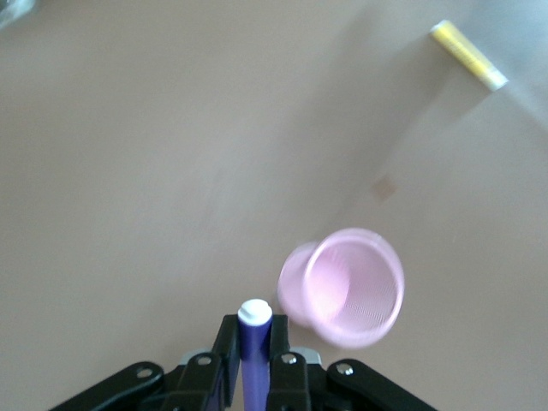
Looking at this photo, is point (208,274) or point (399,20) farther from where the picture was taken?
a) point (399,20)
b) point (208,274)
a
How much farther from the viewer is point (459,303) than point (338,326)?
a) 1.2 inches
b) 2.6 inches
b
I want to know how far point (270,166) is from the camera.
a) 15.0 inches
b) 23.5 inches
a
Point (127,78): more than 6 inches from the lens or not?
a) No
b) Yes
b
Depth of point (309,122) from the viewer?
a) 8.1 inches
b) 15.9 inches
b
